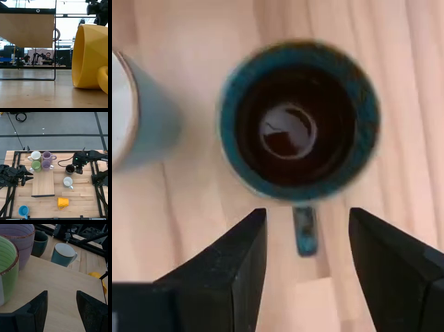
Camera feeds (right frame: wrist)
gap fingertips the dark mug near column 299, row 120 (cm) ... 19
